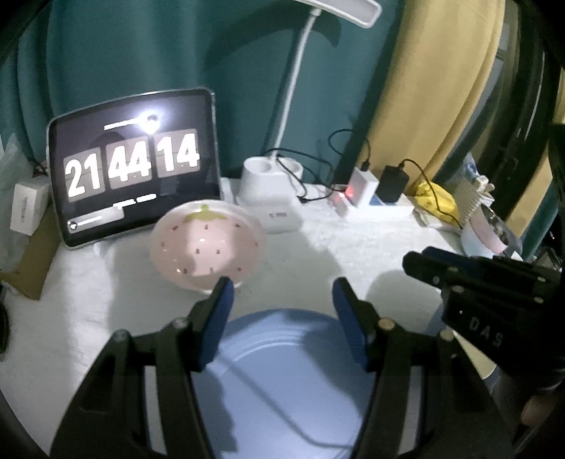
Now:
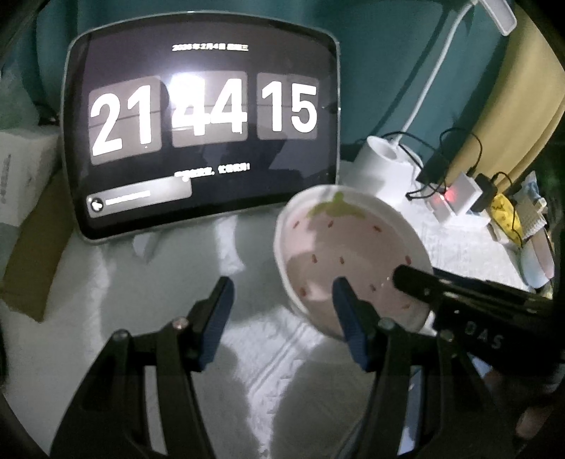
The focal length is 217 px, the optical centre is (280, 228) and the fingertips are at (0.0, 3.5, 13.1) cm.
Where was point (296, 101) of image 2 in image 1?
[181, 148]
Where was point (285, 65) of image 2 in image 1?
[172, 124]
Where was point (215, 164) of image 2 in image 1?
[135, 197]
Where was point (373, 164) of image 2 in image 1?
[252, 178]
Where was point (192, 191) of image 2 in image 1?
[124, 214]
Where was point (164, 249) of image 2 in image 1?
[111, 250]
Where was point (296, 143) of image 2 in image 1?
[185, 176]
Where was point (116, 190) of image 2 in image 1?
[83, 216]
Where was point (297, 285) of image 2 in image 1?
[179, 268]
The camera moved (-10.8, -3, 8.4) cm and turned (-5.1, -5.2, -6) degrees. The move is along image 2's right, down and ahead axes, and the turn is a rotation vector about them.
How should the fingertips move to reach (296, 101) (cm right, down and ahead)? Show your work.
Same point in image 1: (181, 148)
Lens distortion: too large to triangulate
Depth by eye: about 16.5 cm
Right of the camera: about 1.4 cm
Down from the camera: about -10.9 cm
Offset = (right, down, depth) - fingertips = (1.4, -10.9, 16.5) - (0.0, 3.5, 13.1) = (1.4, -14.4, 3.4) cm
Between the fingers? no
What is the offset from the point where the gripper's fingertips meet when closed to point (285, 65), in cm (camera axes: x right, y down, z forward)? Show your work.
Same point in image 1: (172, 124)
Lens distortion: too large to triangulate
Depth by eye: about 14.7 cm
Right of the camera: about 0.4 cm
Down from the camera: about -13.8 cm
Offset = (right, down, depth) - fingertips = (0.4, -13.8, 14.7) - (0.0, 3.5, 13.1) = (0.4, -17.3, 1.6) cm
Between the fingers? no
